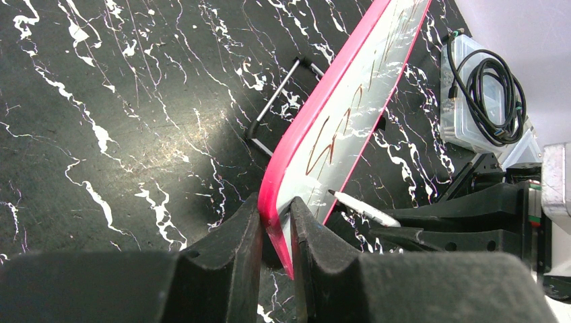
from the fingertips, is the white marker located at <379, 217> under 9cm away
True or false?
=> false
